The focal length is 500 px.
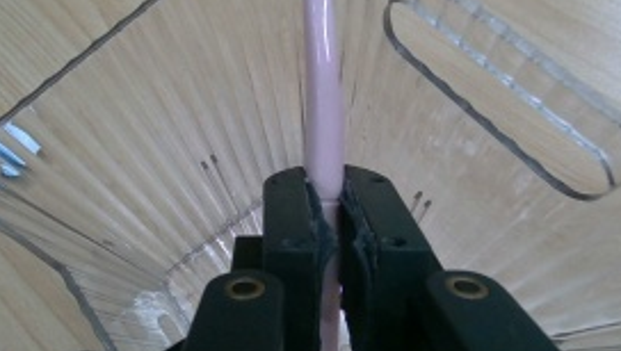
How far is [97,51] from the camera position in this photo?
9.2cm

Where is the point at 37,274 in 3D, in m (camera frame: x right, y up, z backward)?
(-0.107, -0.039, -0.186)

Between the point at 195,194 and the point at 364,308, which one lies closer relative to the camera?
the point at 364,308

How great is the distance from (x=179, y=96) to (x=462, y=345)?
0.282 ft

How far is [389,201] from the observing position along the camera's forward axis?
0.093m

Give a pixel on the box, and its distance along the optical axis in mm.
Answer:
(174, 135), 128 mm

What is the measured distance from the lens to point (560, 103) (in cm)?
8.7

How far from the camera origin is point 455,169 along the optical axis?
16.8 cm

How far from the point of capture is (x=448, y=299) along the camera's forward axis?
0.069m

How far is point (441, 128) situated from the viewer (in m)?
0.145

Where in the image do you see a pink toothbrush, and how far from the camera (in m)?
[318,78], 0.102 m

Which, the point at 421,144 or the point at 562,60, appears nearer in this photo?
the point at 421,144

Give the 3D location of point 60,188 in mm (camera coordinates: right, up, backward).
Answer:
(-57, -3, -110)

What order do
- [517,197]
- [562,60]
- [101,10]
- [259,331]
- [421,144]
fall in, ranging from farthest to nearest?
1. [101,10]
2. [562,60]
3. [517,197]
4. [421,144]
5. [259,331]

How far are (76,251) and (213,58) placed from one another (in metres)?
0.058

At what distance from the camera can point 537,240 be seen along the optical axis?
18.3 centimetres

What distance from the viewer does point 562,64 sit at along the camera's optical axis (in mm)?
218

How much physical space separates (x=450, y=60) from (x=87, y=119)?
164mm

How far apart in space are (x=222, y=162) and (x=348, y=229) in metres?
0.071
